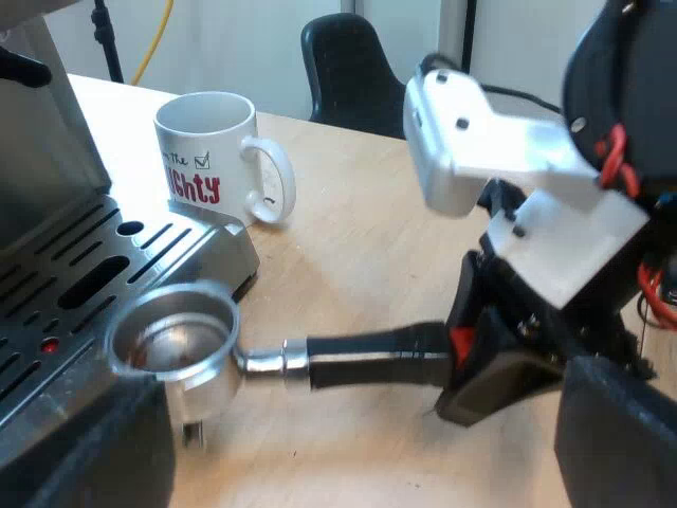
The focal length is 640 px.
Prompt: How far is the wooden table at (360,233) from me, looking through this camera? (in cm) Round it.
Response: Roughly 55 cm.

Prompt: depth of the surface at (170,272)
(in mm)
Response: Roughly 416 mm.

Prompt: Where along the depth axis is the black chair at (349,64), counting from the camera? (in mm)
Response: Roughly 1090 mm.

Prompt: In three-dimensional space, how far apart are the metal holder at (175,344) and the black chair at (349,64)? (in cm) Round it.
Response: Roughly 87 cm.

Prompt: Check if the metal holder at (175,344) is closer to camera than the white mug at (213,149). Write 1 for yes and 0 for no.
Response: 1

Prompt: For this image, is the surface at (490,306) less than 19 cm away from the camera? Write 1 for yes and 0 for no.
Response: 0

